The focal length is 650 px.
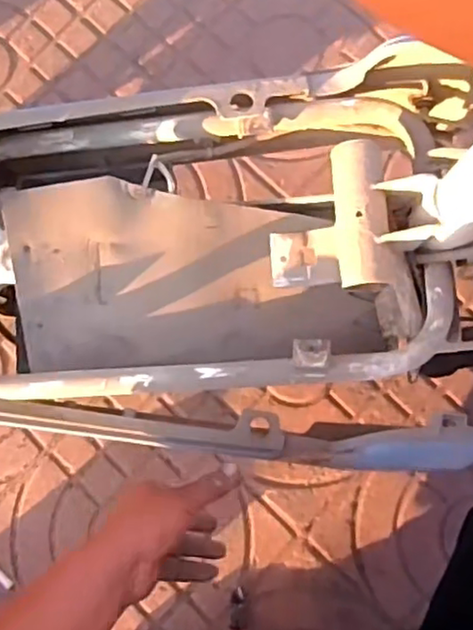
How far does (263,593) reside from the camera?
78.1 centimetres

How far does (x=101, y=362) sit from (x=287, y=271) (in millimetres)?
208

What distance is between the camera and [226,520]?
31.46 inches

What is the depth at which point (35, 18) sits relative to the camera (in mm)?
889

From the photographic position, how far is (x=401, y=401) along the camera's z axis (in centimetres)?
81.0

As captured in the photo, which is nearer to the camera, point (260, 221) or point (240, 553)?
point (260, 221)

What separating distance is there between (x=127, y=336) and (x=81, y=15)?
529 mm

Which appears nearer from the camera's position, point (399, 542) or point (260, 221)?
point (260, 221)

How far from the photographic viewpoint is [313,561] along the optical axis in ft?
2.590

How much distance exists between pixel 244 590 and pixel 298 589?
66 mm

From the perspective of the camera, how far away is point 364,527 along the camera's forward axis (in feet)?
2.601

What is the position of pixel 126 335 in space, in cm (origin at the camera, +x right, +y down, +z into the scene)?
(-10.5, 2.0, 61.5)

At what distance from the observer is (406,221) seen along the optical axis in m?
0.555

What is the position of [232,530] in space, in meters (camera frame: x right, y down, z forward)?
(-0.005, 0.267, 0.799)

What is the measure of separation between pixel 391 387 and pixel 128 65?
0.556 metres

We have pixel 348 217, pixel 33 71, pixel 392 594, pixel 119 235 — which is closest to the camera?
pixel 348 217

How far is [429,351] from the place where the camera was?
53.6 centimetres

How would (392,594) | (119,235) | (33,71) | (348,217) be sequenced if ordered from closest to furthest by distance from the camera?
(348,217) → (119,235) → (392,594) → (33,71)

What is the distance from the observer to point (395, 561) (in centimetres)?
78.2

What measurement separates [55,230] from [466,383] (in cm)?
53.2

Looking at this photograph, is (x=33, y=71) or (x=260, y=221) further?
(x=33, y=71)

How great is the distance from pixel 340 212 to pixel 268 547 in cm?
46.0

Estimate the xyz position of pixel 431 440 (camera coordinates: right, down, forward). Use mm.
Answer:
(177, 114, 595)
